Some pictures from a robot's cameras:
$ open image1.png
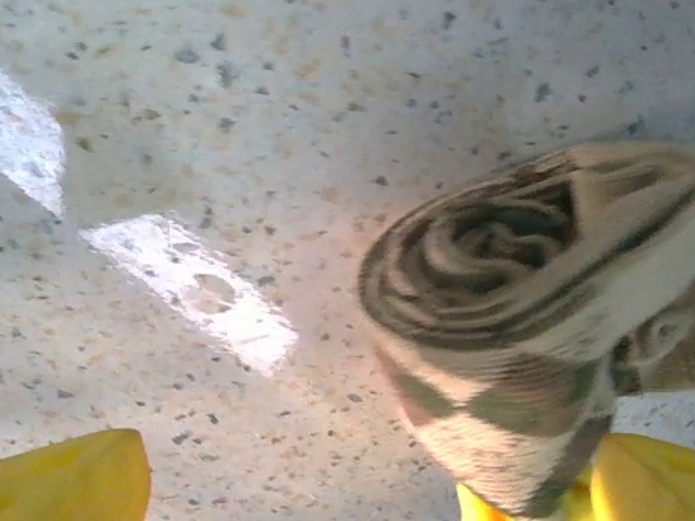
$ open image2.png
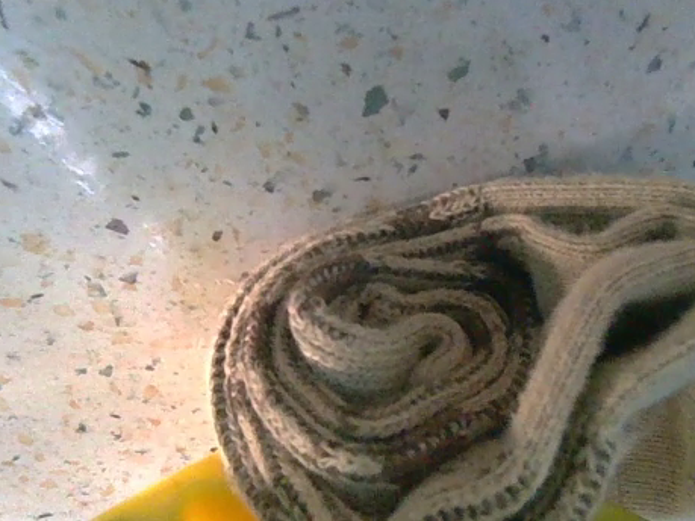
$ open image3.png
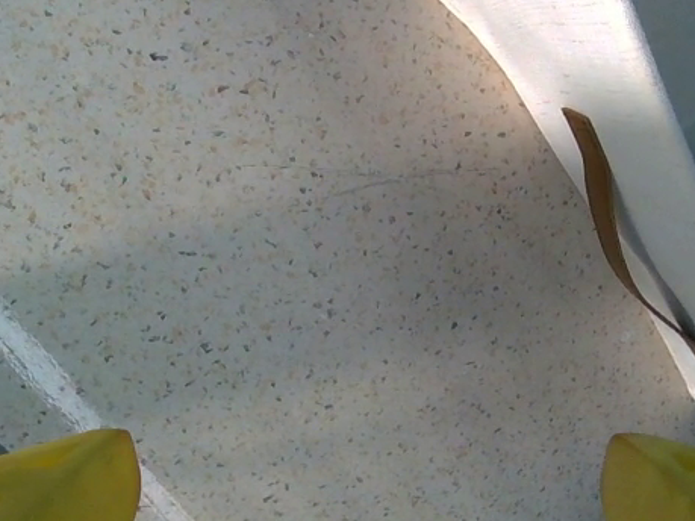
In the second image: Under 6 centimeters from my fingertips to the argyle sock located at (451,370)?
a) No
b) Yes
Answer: b)
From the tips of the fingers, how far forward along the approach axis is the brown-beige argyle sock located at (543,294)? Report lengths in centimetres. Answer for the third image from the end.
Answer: 1.8 centimeters
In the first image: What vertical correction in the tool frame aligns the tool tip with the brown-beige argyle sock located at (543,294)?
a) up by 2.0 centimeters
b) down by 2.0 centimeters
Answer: a)
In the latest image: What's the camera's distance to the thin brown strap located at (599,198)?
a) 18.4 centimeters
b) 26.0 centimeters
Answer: b)
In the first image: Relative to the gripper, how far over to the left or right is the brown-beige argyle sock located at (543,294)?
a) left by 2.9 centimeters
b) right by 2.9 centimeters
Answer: b)
